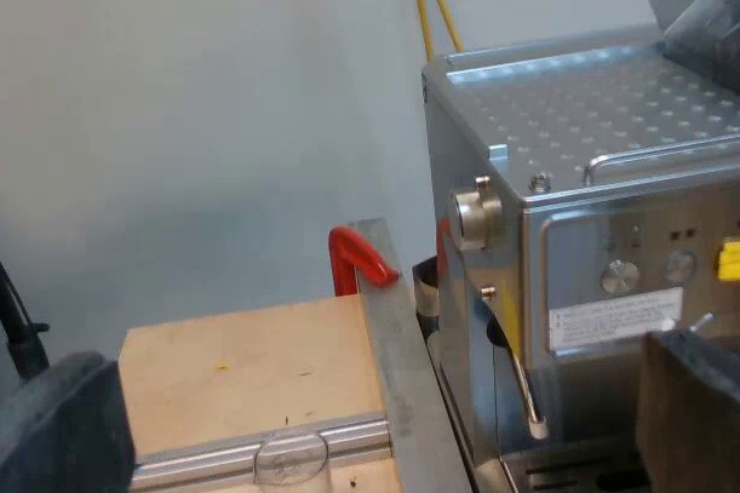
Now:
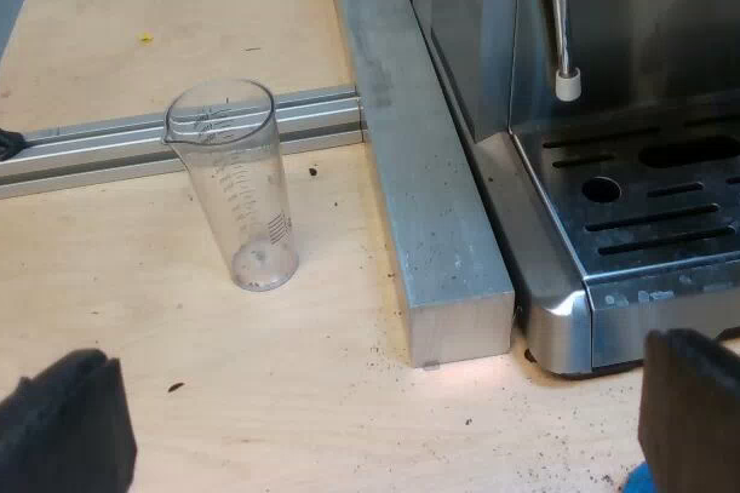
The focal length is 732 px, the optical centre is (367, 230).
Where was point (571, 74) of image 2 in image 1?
[539, 420]
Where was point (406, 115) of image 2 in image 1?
[423, 443]
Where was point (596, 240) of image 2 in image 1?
out of view
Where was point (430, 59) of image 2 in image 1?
[441, 393]
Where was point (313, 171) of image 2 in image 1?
[353, 483]
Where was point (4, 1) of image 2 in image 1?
[90, 305]
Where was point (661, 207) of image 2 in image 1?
out of view
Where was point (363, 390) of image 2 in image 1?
out of view
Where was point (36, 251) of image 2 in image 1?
out of view
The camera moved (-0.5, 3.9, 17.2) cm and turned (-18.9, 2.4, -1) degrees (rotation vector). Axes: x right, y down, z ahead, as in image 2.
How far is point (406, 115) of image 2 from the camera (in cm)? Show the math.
In image 1: (423, 443)
Lens distortion: small
Corrected for the turn = (423, 443) rotated by (18.9, -2.4, 1) degrees = (389, 196)
Shift in y = 196 - 115 = 81 px
Pixels from centre = 196 - 230 = -34 px
Depth = (focal length * move down - pixels from centre * move ahead) / shift = (732 * 3.9 - (-34) * 17.2) / 81 = (2854.8 - (-584.8)) / 81 = 3439.6 / 81 = 42.5 cm
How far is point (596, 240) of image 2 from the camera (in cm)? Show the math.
In image 1: out of view, so can't triangulate
Depth ~ 34.9 cm
